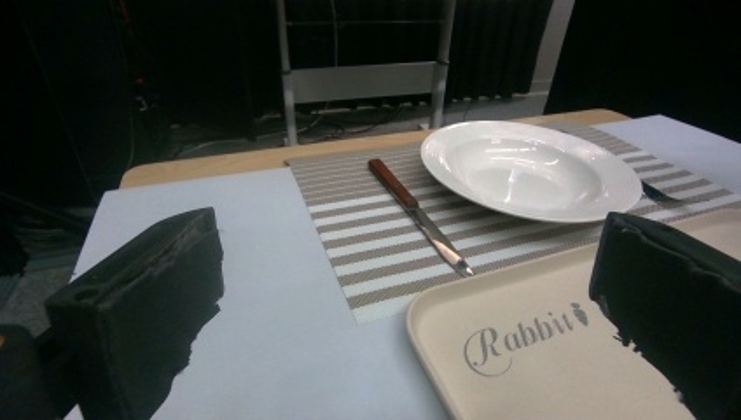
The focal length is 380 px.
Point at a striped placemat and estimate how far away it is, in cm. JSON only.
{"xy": [390, 266], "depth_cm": 30.4}
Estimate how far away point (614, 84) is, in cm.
119.1
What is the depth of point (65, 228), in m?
1.137
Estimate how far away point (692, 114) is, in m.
0.936
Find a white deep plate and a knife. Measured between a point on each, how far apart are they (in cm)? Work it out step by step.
White deep plate: at (526, 170), depth ~ 43.2 cm
Knife: at (409, 205), depth ~ 36.5 cm
Gap in the image plane ~ 14.7 cm
Depth gap = 43.2 - 36.5 = 6.7 cm
Distance = sqrt(gap in the image plane**2 + depth gap**2) = sqrt(14.7**2 + 6.7**2) = 16.2 cm
